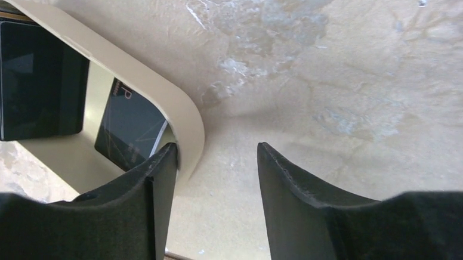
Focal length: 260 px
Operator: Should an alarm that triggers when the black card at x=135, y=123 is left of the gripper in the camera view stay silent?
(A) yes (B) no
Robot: (B) no
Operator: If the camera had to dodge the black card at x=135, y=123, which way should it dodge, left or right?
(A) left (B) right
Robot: (B) right
